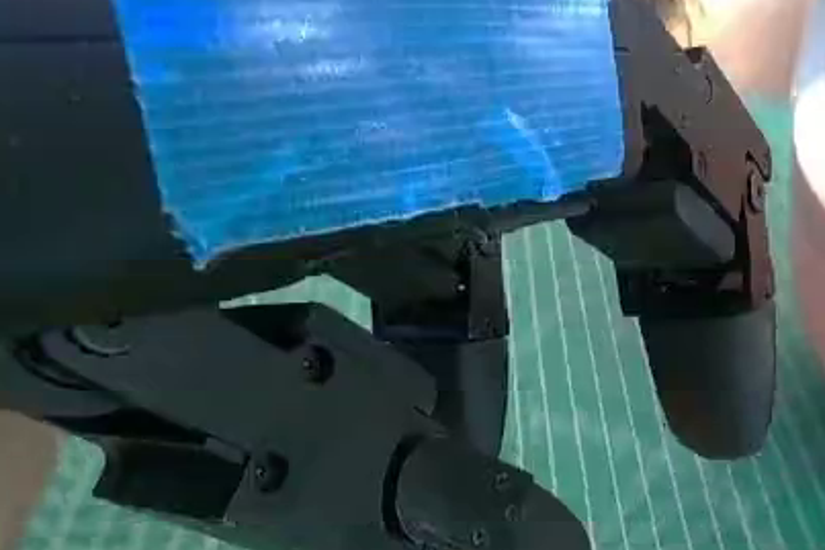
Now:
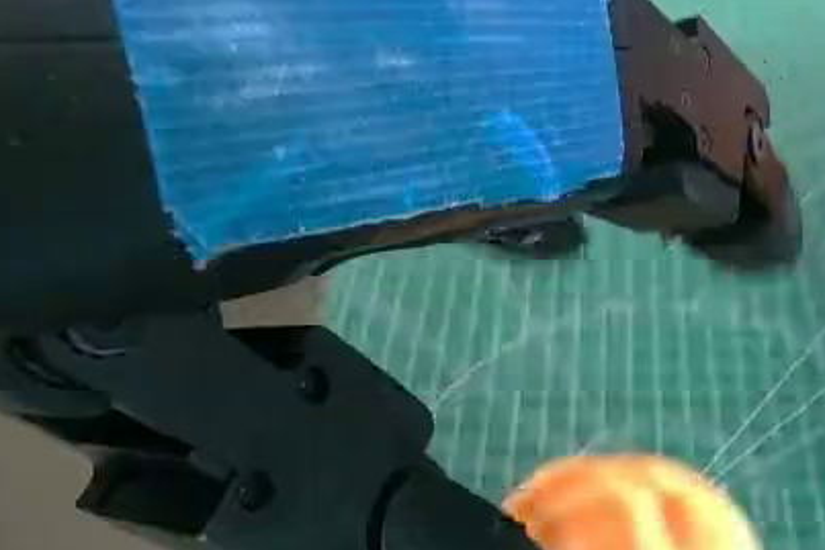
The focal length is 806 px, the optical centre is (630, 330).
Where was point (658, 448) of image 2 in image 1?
out of view
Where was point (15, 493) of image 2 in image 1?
out of view
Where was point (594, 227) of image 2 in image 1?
hidden
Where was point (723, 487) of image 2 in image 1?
out of view
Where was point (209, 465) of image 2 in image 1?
on the gripper
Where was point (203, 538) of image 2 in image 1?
on the gripper
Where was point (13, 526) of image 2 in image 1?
out of view
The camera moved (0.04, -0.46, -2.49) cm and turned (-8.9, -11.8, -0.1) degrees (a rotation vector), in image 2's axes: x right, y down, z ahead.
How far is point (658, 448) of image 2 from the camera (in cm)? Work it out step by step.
Same point in image 1: out of view, so can't triangulate
Estimated depth ≈ 26.2 cm
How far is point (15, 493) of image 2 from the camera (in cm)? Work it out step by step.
Same point in image 1: out of view, so can't triangulate
Estimated depth ≈ 25.2 cm
